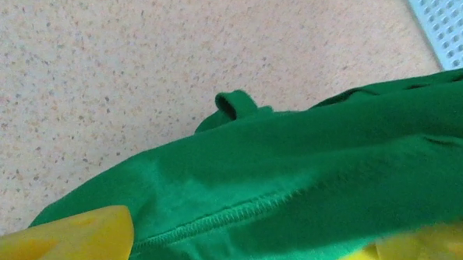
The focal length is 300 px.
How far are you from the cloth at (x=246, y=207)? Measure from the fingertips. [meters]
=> That's about 0.006m.
